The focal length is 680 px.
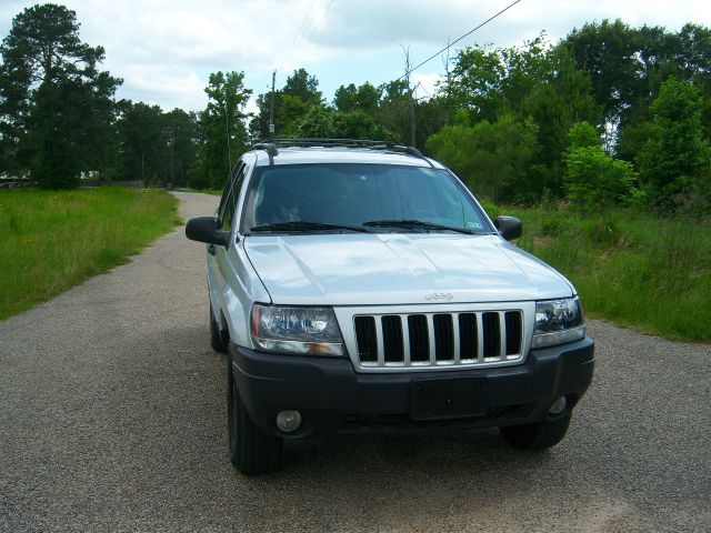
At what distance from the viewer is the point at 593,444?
415cm

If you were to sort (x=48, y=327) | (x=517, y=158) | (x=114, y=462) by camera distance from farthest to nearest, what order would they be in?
(x=517, y=158)
(x=48, y=327)
(x=114, y=462)

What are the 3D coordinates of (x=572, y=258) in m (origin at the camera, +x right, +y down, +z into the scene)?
(3.39, -0.13, 10.67)

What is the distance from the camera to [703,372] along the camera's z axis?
5789mm

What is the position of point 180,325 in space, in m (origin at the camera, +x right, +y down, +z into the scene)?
(-1.95, 0.66, 7.60)

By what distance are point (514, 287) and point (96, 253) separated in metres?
11.2

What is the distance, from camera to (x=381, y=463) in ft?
12.6

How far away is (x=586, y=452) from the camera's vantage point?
403 cm

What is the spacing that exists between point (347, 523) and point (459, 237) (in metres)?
1.89

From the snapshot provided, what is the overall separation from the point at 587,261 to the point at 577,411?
20.6 feet

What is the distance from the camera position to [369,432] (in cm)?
316

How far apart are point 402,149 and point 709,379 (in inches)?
124

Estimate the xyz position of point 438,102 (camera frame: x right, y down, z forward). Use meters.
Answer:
(6.71, -13.29, 55.44)

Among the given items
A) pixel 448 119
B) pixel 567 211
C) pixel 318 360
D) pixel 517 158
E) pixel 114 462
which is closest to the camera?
pixel 318 360

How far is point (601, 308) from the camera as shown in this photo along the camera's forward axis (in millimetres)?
8273

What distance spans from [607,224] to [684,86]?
1870 centimetres

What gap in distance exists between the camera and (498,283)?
3.38 m

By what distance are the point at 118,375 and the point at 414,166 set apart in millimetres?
2961

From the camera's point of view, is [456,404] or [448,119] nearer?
[456,404]

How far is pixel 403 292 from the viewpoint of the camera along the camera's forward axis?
3182 mm

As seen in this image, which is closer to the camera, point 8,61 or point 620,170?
point 620,170

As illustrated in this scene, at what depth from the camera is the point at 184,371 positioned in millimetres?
5754

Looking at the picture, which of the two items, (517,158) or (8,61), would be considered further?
(8,61)
